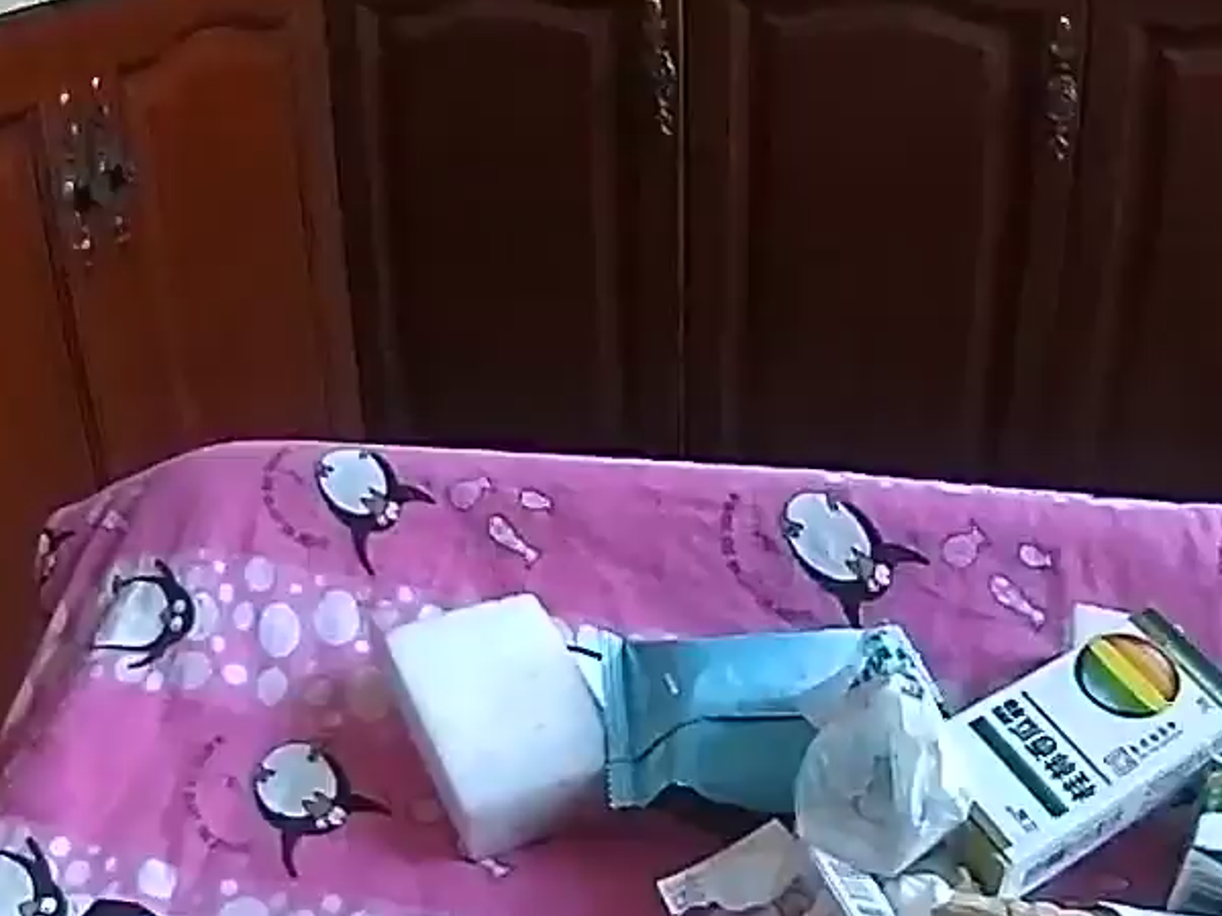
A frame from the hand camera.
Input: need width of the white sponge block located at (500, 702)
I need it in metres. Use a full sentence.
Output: For the white sponge block located at (500, 702), the width is 0.060 m.
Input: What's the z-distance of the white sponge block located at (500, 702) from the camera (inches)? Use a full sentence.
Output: The z-distance from the camera to the white sponge block located at (500, 702) is 16.1 in.
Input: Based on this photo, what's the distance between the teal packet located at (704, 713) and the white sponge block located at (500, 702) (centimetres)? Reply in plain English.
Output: Straight-line distance, the teal packet located at (704, 713) to the white sponge block located at (500, 702): 7.0 cm.
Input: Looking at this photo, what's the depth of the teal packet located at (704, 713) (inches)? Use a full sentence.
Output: Looking through the camera, the teal packet located at (704, 713) is about 15.2 in away.
